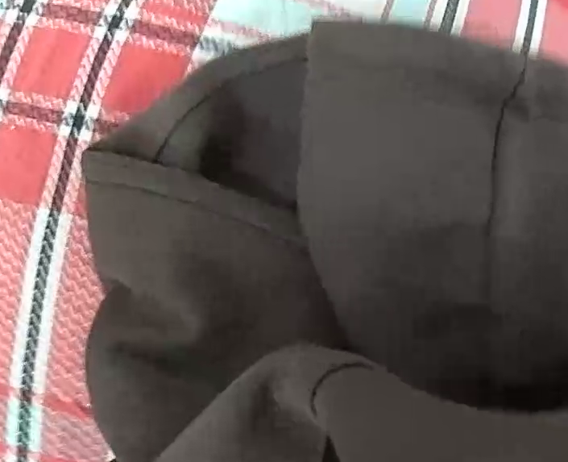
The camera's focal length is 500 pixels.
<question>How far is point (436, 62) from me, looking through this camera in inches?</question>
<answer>Somewhere near 6.6 inches.</answer>
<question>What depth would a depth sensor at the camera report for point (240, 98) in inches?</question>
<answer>7.8 inches or so.</answer>
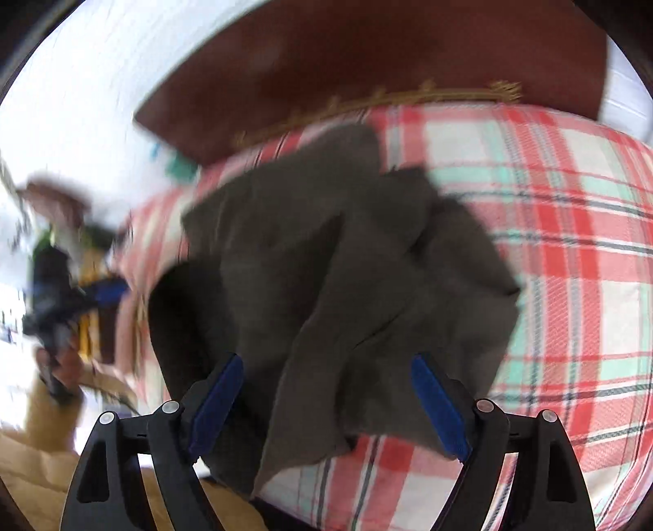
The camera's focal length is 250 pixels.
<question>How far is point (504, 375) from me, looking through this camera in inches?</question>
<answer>Somewhere near 7.4 inches.</answer>
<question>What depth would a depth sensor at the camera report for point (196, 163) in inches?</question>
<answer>19.3 inches or so.</answer>
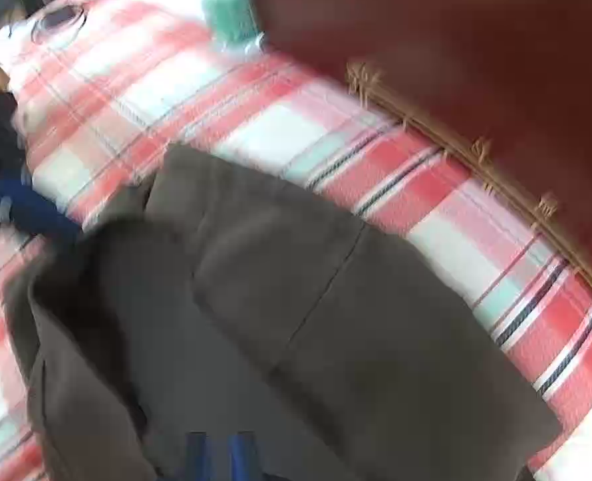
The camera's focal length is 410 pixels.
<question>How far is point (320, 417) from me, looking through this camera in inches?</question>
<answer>Somewhere near 8.8 inches.</answer>
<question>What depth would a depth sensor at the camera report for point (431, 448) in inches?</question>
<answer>8.2 inches or so.</answer>
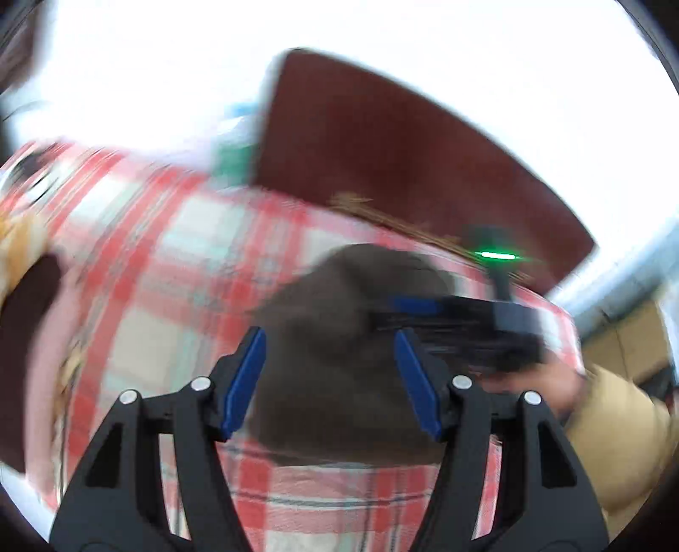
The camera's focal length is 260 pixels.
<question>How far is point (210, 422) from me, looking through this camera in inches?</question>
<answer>Somewhere near 2.5 inches.</answer>
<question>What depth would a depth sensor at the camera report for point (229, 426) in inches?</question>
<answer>2.5 inches or so.</answer>
